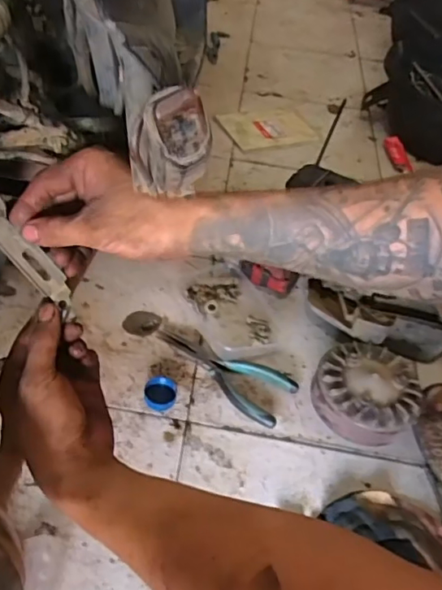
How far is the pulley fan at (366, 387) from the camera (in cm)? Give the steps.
Edge pixels: (310, 393), (422, 393)
Real size across the view ≈ 13.9 cm
Apparent size = 422 - 310 = 112 px
Focal length ≈ 550 px
Depth = focal length · real size / apparent size = 550 · 13.9 / 112 = 68.3 cm
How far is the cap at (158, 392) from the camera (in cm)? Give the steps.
Edge pixels: (160, 376), (160, 412)
Real size across the view ≈ 4.4 cm
Apparent size = 412 - 376 = 36 px
Depth = focal length · real size / apparent size = 550 · 4.4 / 36 = 67.2 cm
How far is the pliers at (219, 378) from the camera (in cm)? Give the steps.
Edge pixels: (158, 333), (297, 390)
Real size across the view ≈ 19.4 cm
Apparent size = √((297 - 158)² + (390 - 333)²) = 150 px
Depth = focal length · real size / apparent size = 550 · 19.4 / 150 = 71.1 cm
